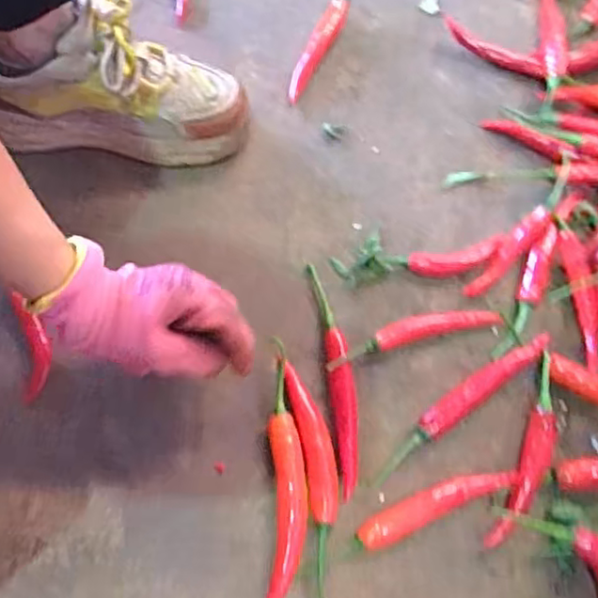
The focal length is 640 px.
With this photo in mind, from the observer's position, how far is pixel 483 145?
1.935 feet

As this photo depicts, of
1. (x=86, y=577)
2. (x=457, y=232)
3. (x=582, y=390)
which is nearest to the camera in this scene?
(x=86, y=577)

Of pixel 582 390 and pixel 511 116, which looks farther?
pixel 511 116

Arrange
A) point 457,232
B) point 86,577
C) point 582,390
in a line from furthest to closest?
point 457,232, point 582,390, point 86,577

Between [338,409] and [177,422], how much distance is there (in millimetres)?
120

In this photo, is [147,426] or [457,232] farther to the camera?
[457,232]

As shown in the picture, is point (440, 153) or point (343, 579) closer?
point (343, 579)

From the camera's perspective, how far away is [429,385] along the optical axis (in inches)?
19.67

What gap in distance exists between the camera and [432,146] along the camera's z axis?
1.932ft

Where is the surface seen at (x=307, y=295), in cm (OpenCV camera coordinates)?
(0.7, -0.3, 52.2)

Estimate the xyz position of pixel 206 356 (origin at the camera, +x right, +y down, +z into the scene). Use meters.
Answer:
(-0.062, 0.039, 0.427)

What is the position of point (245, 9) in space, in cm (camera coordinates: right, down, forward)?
(-5.3, -29.1, 64.2)

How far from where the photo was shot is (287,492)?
0.456 meters

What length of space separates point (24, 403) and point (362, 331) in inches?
10.30

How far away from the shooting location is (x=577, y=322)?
1.645 feet

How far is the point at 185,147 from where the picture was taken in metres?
0.545

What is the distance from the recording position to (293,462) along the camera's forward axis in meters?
0.459

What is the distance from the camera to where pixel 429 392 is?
0.498 meters

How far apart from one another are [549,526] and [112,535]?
12.06 inches

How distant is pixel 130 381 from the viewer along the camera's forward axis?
0.479 m

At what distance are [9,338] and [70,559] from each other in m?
0.173

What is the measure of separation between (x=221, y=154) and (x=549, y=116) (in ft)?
1.008

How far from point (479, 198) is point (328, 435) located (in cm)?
25.4
